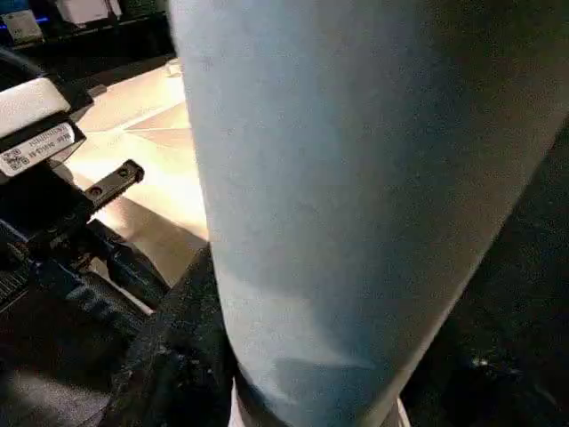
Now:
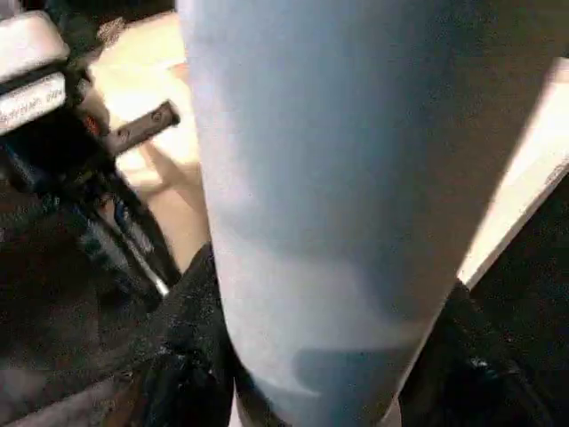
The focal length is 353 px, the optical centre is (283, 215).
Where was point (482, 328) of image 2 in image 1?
on the gripper
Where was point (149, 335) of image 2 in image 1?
on the gripper
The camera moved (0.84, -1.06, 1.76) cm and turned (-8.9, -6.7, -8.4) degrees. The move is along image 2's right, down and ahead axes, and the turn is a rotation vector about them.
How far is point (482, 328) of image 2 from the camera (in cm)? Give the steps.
Same point in image 1: it moves with the camera, so can't triangulate
Estimated depth ≈ 7.1 cm
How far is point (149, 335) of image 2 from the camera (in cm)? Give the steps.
Same point in image 1: it moves with the camera, so can't triangulate
Estimated depth ≈ 6.7 cm
